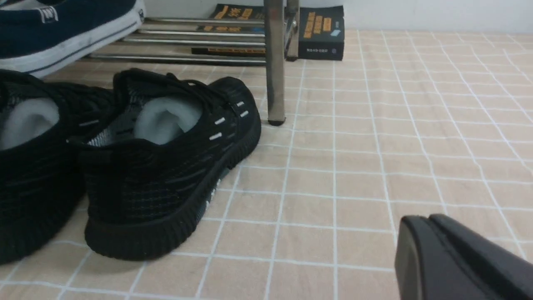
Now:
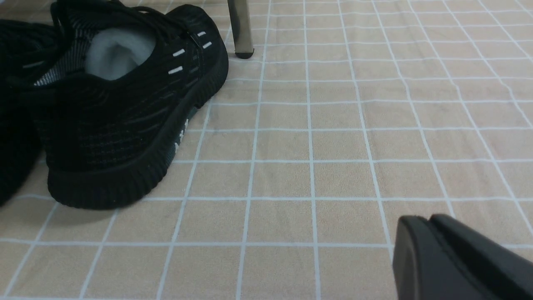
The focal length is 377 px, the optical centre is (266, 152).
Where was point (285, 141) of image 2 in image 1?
[310, 206]
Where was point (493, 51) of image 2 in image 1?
[516, 133]
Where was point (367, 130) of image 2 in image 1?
[391, 201]
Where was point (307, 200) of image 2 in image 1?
[329, 266]
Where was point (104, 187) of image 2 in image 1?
[138, 238]
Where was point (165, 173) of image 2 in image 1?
[194, 229]
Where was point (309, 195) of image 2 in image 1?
[331, 261]
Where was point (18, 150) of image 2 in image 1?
[63, 197]
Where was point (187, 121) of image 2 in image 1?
[219, 181]
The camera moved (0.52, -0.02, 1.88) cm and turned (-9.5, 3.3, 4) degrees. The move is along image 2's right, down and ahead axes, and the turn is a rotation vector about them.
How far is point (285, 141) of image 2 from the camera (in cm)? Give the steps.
In image 1: (310, 206)
Lens distortion: small
Without the rotation = (310, 206) rotated by (9.5, -3.3, -4) degrees = (289, 141)
Parallax in x = 289 - 285 = 4 px, too small to triangulate
Depth by eye ≈ 33.8 cm
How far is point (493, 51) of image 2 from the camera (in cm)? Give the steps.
In image 1: (516, 133)
Lens distortion: small
Without the rotation = (516, 133) rotated by (9.5, -3.3, -4) degrees = (488, 54)
Parallax in x = 488 - 493 = -5 px, too small to triangulate
Depth by eye ≈ 42.6 cm
